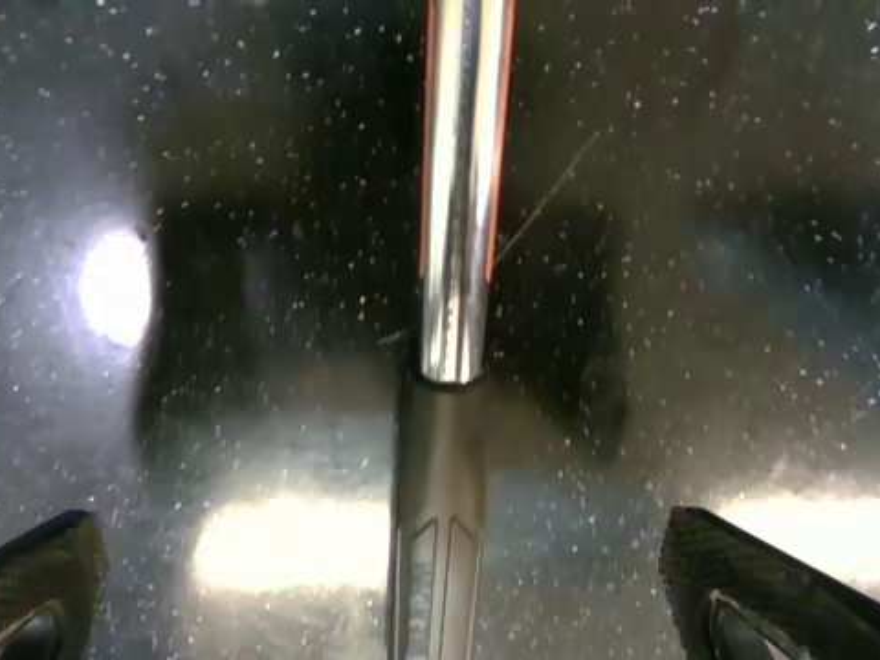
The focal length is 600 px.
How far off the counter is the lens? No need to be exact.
0.09 m

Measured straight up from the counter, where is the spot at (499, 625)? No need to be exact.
0.00 m

